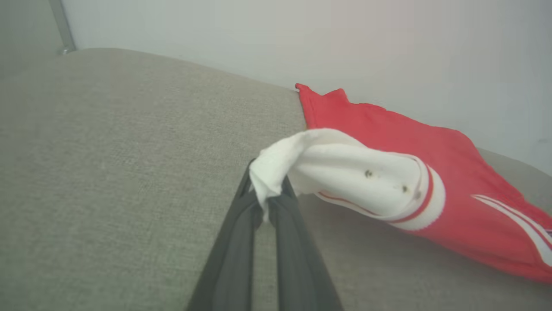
How far is the point at (120, 128) from me, looking through this camera?
(a) 56.1 in
(b) 8.1 in
(c) 29.5 in
(d) 15.5 in
Answer: b
closer to camera: the metal pole seen at (60, 26) or the point at (153, 261)?
(a) the point at (153, 261)
(b) the metal pole seen at (60, 26)
Answer: a
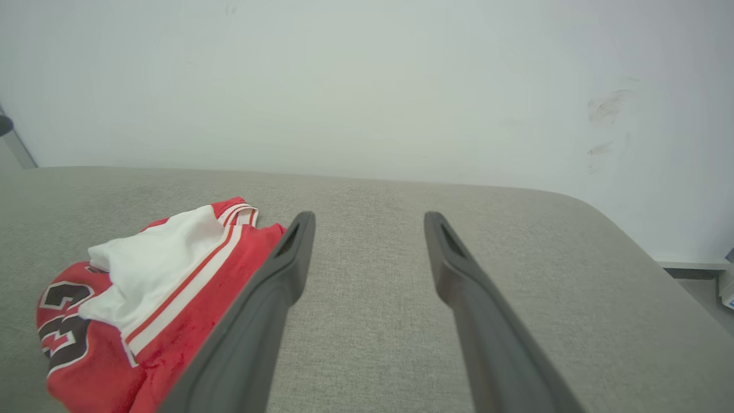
How far is the garment seen at (166, 287) from me, looking through this camera?
(a) 10.8 in
(b) 7.2 in
(c) 4.8 in
Answer: b
closer to camera: the point at (473, 35) or the point at (97, 131)?
(a) the point at (97, 131)
(b) the point at (473, 35)
Answer: b
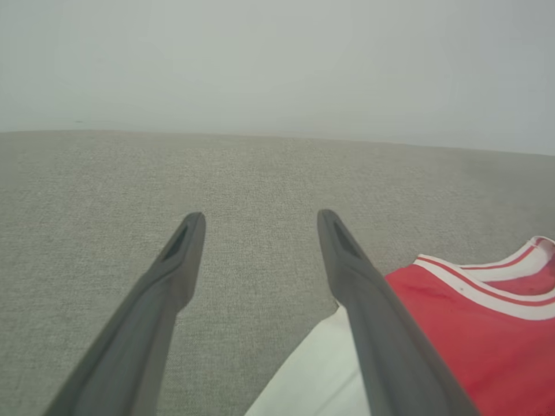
How far is the point at (353, 101) from me, looking through this camera?
(a) 64.1 in
(b) 12.5 in
(c) 21.5 in
(d) 37.1 in
Answer: c
closer to camera: the garment seen at (513, 335) or the grey cushion seen at (50, 203)?
(a) the garment
(b) the grey cushion
Answer: a
